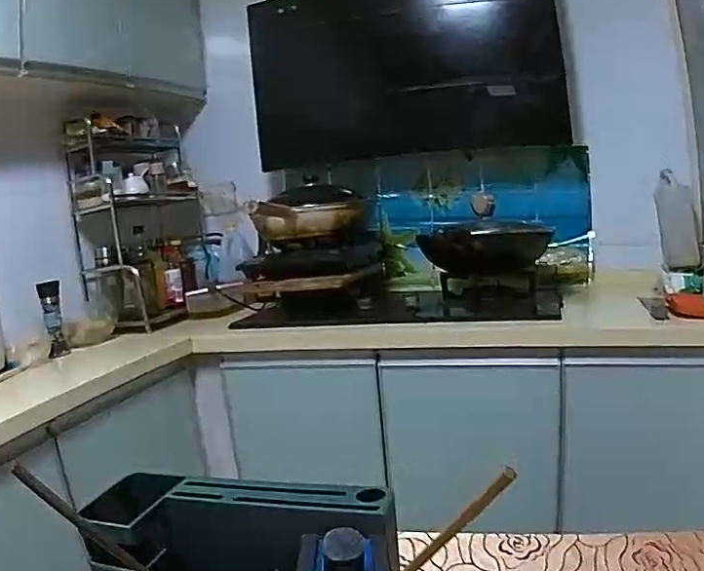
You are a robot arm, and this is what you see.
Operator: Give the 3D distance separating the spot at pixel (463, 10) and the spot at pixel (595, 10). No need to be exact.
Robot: 0.37 meters.
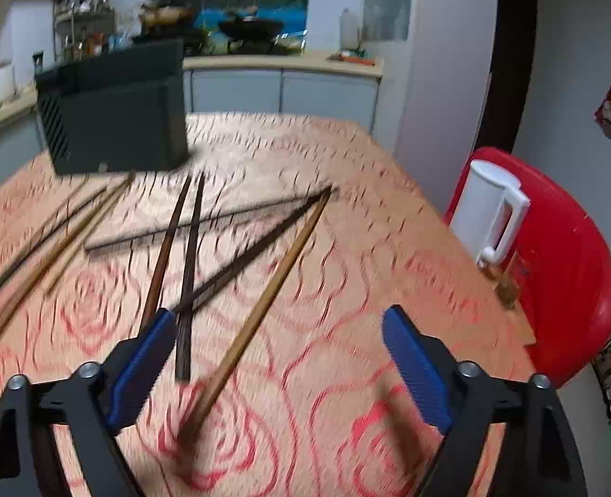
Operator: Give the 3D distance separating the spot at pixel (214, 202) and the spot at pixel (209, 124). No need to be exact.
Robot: 0.29 meters.
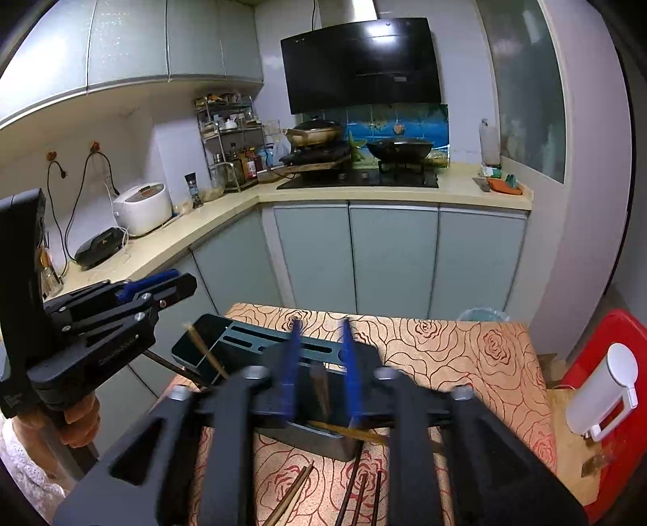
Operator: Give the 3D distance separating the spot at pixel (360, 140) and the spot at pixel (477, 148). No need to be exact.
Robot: 0.69 meters.
